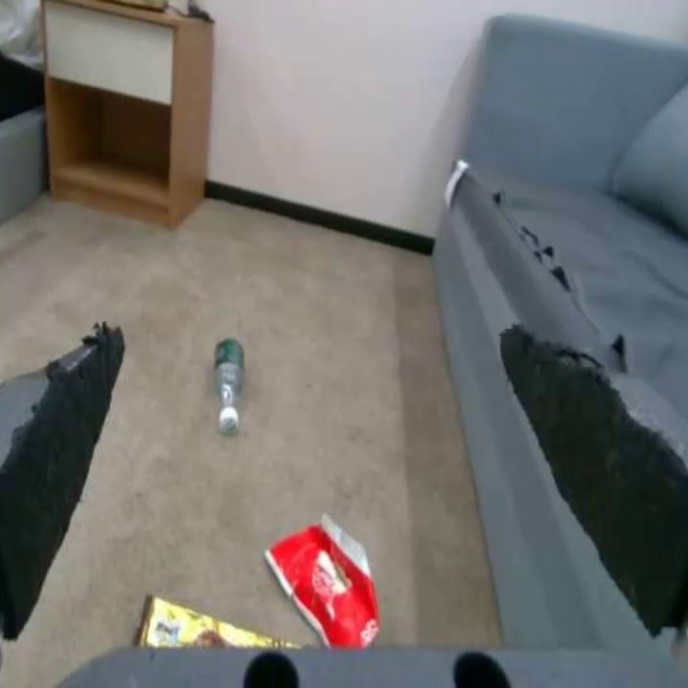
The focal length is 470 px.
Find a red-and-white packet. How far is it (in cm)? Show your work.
Location: (324, 578)
Opposite edges: (298, 609), (369, 564)
Apparent size = sqrt((369 - 298)^2 + (609 - 564)^2) = 84 px
Actual size ≈ 10.1 cm
Distance = focal length * actual size / apparent size = 470 * 10.1 / 84 = 56.5 cm
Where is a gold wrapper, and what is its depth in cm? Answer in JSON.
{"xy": [200, 630], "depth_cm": 53.3}
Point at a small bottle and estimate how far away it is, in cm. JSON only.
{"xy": [229, 382], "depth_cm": 83.5}
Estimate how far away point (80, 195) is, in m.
1.436
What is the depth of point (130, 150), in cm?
165.7
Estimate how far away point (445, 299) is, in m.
1.154
